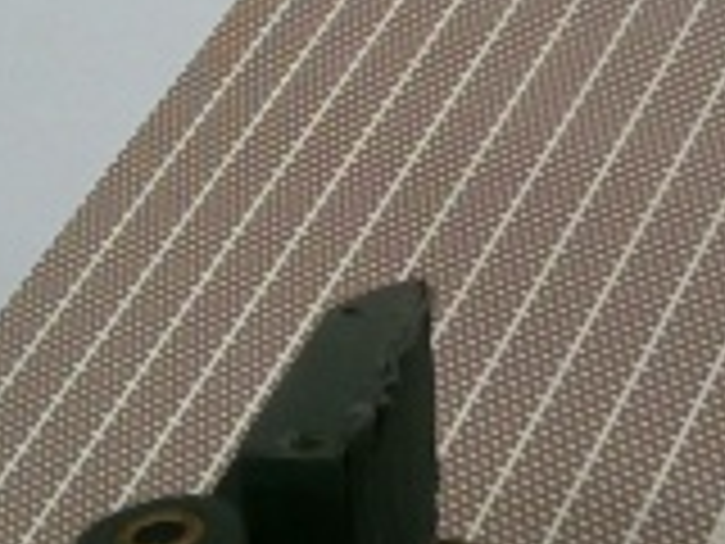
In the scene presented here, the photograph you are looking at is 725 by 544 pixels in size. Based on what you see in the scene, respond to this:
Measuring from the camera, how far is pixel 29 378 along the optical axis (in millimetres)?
218

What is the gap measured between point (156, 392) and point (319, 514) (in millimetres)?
138

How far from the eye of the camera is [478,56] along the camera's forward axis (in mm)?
217

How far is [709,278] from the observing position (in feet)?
0.586

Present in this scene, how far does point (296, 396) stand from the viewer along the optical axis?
0.274 feet

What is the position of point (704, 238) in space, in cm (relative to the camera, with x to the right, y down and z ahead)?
(6.6, -0.7, 18.3)

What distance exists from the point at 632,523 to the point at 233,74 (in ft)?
0.445

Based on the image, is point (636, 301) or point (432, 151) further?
point (432, 151)

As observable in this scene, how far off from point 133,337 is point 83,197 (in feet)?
0.127

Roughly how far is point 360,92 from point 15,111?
3.30 inches

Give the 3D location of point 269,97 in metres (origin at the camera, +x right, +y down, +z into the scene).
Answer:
(-0.019, -0.039, 0.230)

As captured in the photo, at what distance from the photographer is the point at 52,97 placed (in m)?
0.250

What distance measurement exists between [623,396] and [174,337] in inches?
3.62

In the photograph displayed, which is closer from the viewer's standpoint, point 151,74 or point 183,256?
point 183,256

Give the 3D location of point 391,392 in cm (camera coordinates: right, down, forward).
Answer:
(0.3, 1.0, 8.5)

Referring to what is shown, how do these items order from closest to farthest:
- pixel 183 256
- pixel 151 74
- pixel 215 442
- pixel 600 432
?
pixel 600 432 < pixel 215 442 < pixel 183 256 < pixel 151 74

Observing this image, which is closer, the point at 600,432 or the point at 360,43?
the point at 600,432

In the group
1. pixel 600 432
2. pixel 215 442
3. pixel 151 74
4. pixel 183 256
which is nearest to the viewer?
pixel 600 432

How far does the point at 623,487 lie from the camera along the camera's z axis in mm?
168

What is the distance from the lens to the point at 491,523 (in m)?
0.173

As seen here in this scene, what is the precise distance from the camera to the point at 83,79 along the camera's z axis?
0.249 m

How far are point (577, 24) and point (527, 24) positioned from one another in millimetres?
11

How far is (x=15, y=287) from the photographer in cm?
22.9
